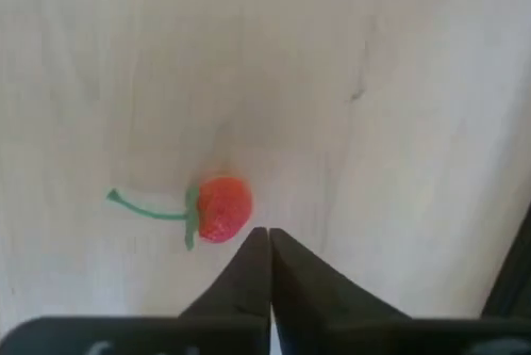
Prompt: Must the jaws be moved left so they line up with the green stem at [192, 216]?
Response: Yep

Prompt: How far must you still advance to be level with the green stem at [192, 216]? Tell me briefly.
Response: 3 cm along the approach axis.

